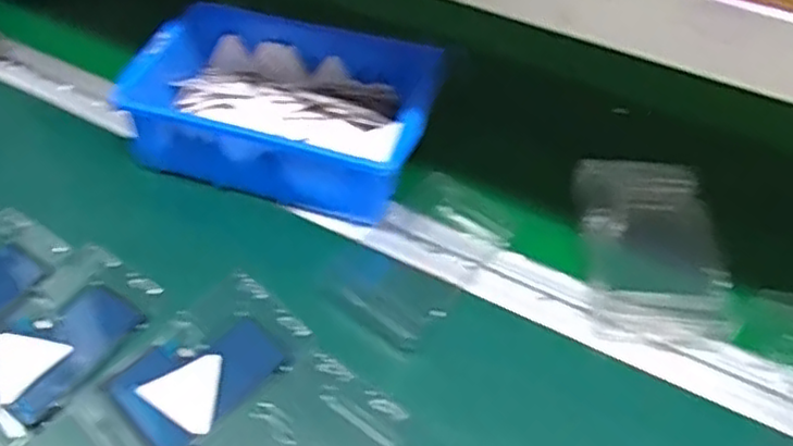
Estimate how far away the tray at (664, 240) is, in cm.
47.1
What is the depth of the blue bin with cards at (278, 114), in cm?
53.5
